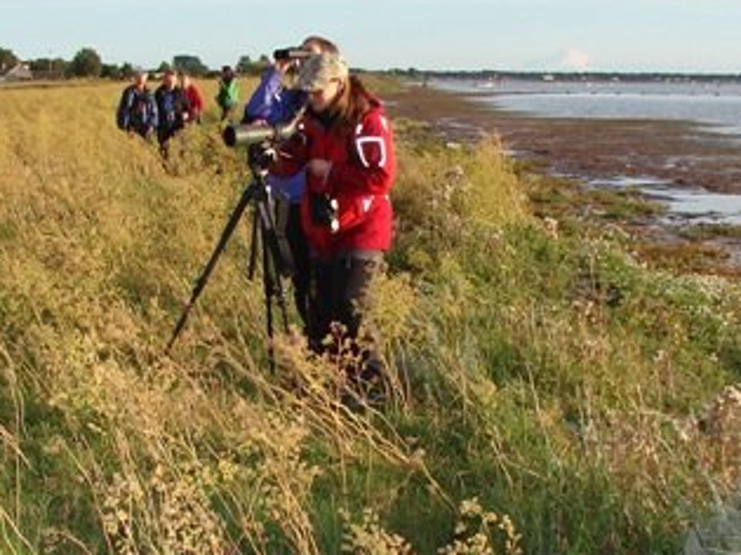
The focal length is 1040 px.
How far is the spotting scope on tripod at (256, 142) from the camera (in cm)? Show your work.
Edge pixels: (221, 135), (297, 130)
True span ≈ 39.6 cm
Span in pixels = √((297 − 221)² + (135 − 130)²) = 76 px
Depth = focal length × true span ÷ span in pixels = 1040 × 39.6 ÷ 76 = 541.9 cm
